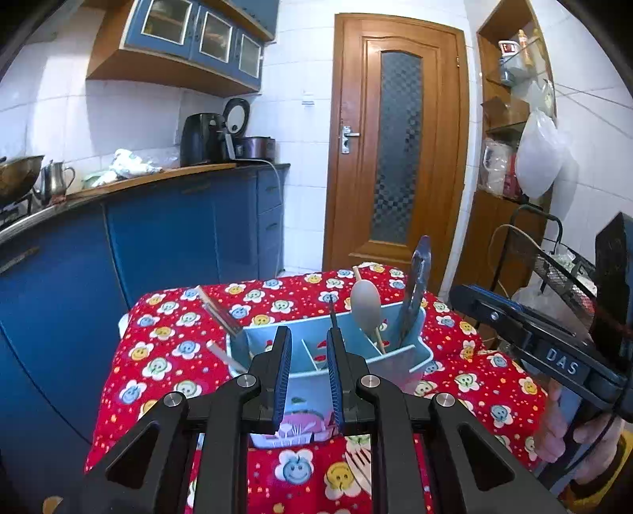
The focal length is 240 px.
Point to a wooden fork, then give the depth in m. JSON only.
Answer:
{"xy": [362, 469], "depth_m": 0.163}

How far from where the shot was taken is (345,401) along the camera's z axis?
0.233 feet

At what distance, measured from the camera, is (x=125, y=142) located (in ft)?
2.551

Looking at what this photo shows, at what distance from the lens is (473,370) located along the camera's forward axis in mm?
268

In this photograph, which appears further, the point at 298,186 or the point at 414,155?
the point at 298,186

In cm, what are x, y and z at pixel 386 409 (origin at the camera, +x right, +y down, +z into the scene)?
(2.3, 4.1, 6.2)

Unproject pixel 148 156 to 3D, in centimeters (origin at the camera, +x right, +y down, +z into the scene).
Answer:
(-83.0, -58.7, 94.7)

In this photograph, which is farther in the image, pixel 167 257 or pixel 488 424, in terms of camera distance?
pixel 167 257

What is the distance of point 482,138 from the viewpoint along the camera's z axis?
991mm

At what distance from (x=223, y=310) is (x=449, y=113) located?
63.15 inches

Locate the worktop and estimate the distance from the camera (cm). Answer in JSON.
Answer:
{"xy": [166, 340], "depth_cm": 29.9}

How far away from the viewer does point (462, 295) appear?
0.146m

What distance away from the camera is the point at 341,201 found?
1.485 metres

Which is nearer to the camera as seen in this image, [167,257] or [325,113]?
[167,257]

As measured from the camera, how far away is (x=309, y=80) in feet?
3.945

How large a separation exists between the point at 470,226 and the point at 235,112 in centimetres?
158.6

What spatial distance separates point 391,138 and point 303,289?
1244 mm

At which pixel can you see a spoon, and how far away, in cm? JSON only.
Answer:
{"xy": [366, 307], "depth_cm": 21.3}

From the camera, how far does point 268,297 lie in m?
0.429

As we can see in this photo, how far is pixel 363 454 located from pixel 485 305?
17.3 cm
